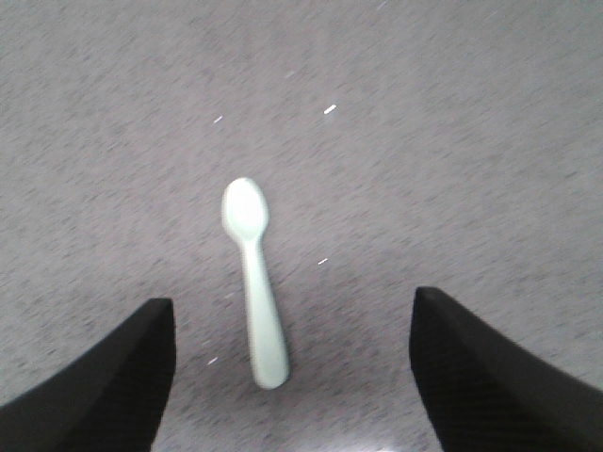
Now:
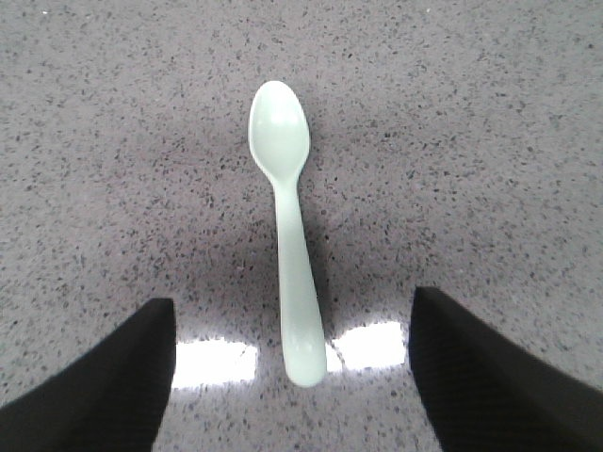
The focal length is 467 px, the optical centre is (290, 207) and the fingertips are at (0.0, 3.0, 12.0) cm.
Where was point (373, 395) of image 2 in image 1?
[324, 393]
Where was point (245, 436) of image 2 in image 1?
[227, 430]
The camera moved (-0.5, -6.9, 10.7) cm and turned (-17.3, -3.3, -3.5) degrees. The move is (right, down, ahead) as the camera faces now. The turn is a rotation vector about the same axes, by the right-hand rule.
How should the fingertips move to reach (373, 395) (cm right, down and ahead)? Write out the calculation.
Same point in image 1: (324, 393)
Lens distortion: small
With the camera's turn undone = (324, 393) rotated by (17.3, 3.3, 3.5) degrees = (342, 246)
Disparity in y = 246 − 395 = -149 px
Pixels from centre = 246 − 207 = 39 px
Depth = (focal length × move down − pixels from centre × move ahead) / disparity = (467 × (-6.9) − 39 × 10.7) / (-149) = (-3222.3 − 417.3) / (-149) = -3639.6 / (-149) = 24.4 cm
Right of the camera = (x − centre x) × depth / focal length = (373 − 290) × 24.4 / 467 = 4.3 cm
Down from the camera = (y − centre y) × depth / focal length = (395 − 207) × 24.4 / 467 = 9.8 cm
Offset = (right, down, depth) − fingertips = (4.3, 9.8, 24.4) − (0.0, 3.0, 12.0) = (4.3, 6.8, 12.4) cm
Between the fingers? no
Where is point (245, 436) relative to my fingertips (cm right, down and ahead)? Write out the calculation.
Same point in image 1: (227, 430)
Lens distortion: small
With the camera's turn undone = (227, 430) rotated by (17.3, 3.3, 3.5) degrees = (251, 271)
Disparity in y = 271 − 436 = -165 px
Pixels from centre = 271 − 207 = 64 px
Depth = (focal length × move down − pixels from centre × move ahead) / disparity = (467 × (-6.9) − 64 × 10.7) / (-165) = (-3222.3 − 684.8) / (-165) = -3907.1 / (-165) = 23.7 cm
Right of the camera = (x − centre x) × depth / focal length = (245 − 290) × 23.7 / 467 = -2.3 cm
Down from the camera = (y − centre y) × depth / focal length = (436 − 207) × 23.7 / 467 = 11.6 cm
Offset = (right, down, depth) − fingertips = (-2.3, 11.6, 23.7) − (0.0, 3.0, 12.0) = (-2.3, 8.6, 11.7) cm
Between the fingers? no
